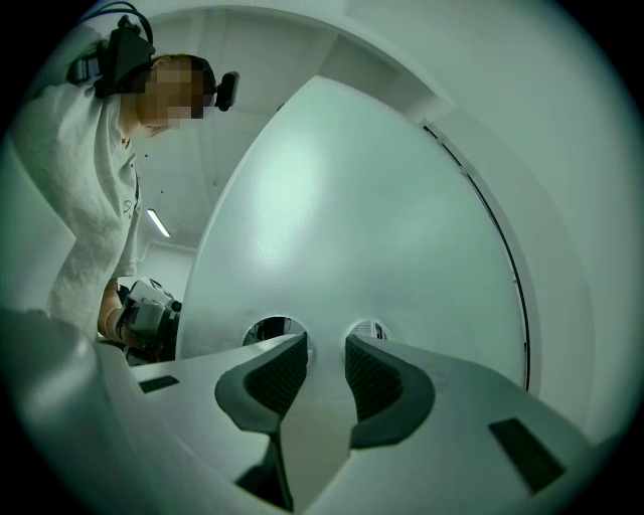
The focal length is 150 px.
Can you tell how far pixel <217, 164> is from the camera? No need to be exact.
Maybe 2.1 metres.

